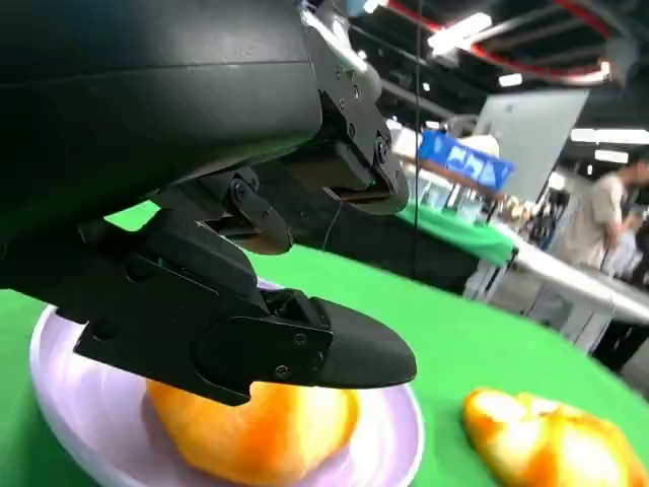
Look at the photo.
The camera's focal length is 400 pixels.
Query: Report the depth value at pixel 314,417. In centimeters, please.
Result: 16.1 centimeters.
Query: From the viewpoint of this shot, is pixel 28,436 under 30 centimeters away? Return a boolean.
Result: True
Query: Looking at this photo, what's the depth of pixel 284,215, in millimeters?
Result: 876 millimeters.
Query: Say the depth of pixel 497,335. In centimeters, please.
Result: 49.3 centimeters.
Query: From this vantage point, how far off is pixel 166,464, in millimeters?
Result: 157 millimeters.
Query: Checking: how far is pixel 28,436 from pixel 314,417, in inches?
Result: 4.3 inches.
